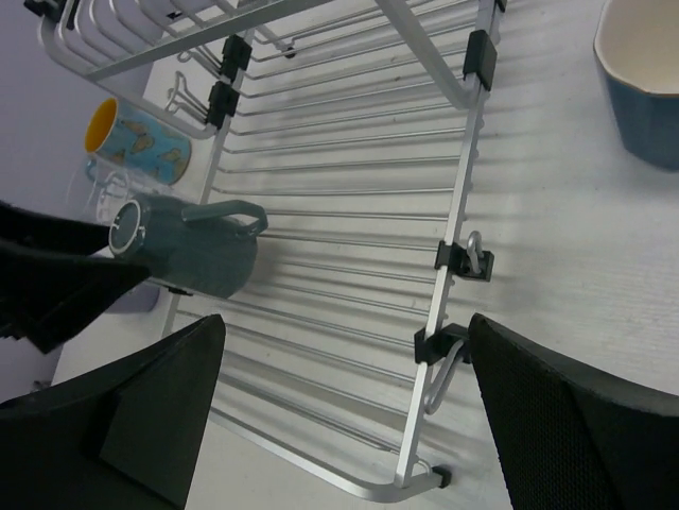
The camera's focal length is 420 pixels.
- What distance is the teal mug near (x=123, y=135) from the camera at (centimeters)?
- 53.7 cm.
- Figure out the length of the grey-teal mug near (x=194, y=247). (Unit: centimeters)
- 12.6 cm.
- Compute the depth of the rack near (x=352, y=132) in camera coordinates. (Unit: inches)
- 17.4 in.
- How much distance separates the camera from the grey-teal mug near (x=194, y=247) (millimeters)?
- 352 mm.
